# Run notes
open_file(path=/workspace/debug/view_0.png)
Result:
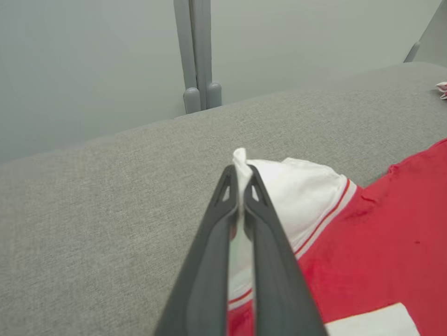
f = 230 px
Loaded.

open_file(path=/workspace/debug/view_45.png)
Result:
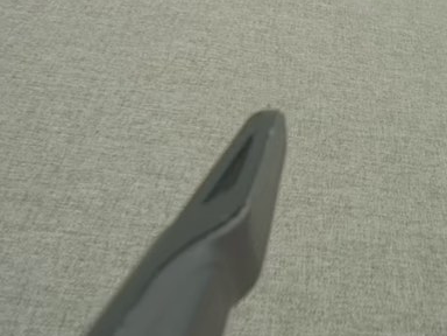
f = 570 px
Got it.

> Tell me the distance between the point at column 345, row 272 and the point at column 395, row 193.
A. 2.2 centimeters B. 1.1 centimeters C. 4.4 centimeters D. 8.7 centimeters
C
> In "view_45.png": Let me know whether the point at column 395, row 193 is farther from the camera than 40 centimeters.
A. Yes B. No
B
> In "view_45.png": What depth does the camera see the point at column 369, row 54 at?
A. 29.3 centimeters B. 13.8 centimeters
A
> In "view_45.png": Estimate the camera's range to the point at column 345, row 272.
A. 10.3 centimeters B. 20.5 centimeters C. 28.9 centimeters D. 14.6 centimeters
B
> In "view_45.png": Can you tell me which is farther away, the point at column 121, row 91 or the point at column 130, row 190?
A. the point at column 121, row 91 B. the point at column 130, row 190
A
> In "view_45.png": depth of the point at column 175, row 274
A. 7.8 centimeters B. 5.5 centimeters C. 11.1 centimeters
A
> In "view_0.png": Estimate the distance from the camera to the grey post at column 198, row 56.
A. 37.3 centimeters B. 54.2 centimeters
B
